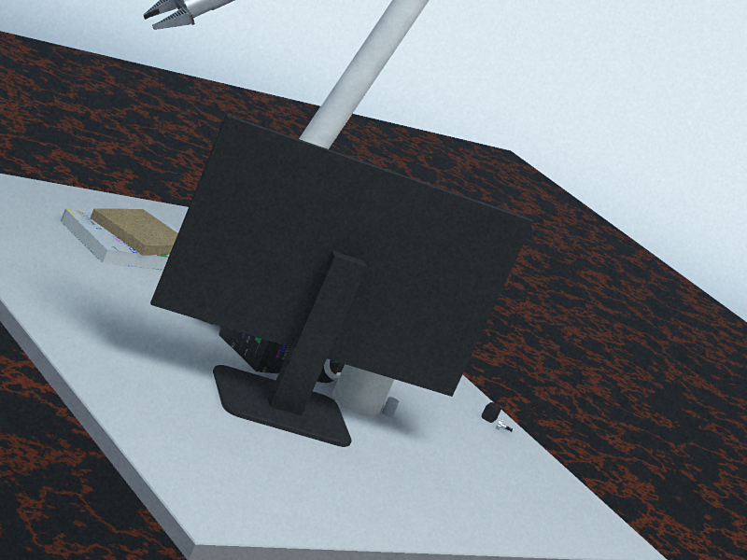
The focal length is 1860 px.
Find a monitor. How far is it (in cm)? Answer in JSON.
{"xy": [333, 273], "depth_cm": 287.3}
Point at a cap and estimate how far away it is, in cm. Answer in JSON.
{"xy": [390, 407], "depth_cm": 312.9}
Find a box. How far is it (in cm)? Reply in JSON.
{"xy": [137, 230], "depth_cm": 334.0}
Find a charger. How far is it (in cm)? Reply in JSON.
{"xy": [491, 412], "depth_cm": 329.9}
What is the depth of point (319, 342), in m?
2.914
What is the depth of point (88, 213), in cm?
338.0
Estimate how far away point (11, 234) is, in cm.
320.3
